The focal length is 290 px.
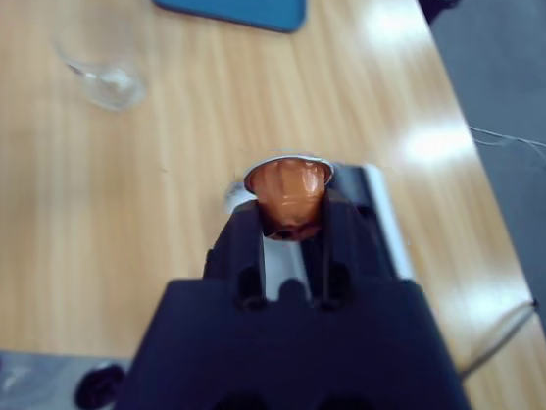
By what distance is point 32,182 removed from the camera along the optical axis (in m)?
0.340

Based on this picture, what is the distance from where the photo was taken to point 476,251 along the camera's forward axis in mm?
407

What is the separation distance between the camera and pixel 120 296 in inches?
12.64

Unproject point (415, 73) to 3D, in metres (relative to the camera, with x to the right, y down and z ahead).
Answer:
(0.241, -0.223, 0.484)

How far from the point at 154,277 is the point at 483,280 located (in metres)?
0.439

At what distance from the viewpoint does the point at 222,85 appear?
0.417 metres

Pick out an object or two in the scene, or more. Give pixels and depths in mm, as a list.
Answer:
- orange capsule [288,192]: 106 mm

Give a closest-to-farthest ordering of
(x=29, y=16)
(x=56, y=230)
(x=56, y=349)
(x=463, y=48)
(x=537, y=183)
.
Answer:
1. (x=56, y=349)
2. (x=56, y=230)
3. (x=29, y=16)
4. (x=537, y=183)
5. (x=463, y=48)

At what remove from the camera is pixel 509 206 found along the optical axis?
4.421ft

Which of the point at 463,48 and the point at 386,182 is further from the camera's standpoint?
the point at 463,48

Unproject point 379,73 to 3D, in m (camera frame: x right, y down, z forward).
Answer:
(0.175, -0.216, 0.471)

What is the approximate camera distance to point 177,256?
13.49 inches

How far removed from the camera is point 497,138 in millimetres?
1450

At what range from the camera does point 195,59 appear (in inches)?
16.64

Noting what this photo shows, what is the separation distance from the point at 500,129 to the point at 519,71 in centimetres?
48.4

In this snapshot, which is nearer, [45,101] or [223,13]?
[45,101]

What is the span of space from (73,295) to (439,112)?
567 mm

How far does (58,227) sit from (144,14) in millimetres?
317
